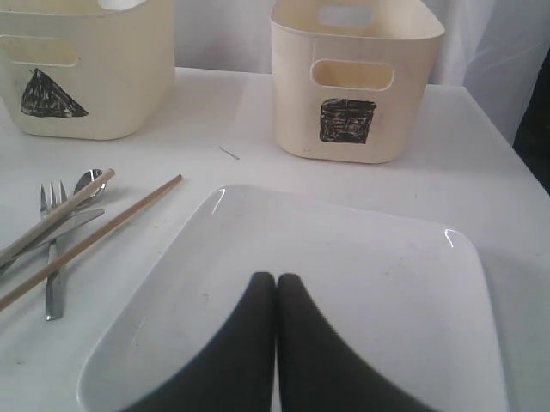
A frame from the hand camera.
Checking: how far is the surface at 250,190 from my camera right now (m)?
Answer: 0.40 meters
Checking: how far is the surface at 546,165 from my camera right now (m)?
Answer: 0.66 meters
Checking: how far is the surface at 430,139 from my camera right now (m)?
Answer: 0.50 meters
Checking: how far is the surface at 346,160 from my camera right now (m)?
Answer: 0.45 meters
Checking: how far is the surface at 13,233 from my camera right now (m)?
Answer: 0.36 meters
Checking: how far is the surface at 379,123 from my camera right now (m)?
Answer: 0.41 meters
